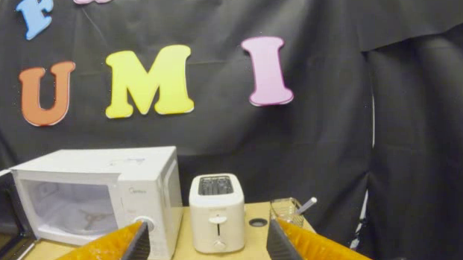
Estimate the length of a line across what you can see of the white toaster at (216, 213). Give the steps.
Actual size ~ 12.0 cm
Endpoints: (190, 215), (245, 211)
Apparent size = sqrt((245 - 190)**2 + (215 - 211)**2) = 55 px
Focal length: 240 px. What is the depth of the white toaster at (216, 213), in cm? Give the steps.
Distance from the camera = focal length * actual size / apparent size = 240 * 12.0 / 55 = 52.4 cm
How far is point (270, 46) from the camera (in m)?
0.825
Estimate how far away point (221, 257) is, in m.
0.470
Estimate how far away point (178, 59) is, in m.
0.875
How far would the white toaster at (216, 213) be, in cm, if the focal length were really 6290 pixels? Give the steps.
Distance from the camera = focal length * actual size / apparent size = 6290 * 12.0 / 55 = 1372.4 cm
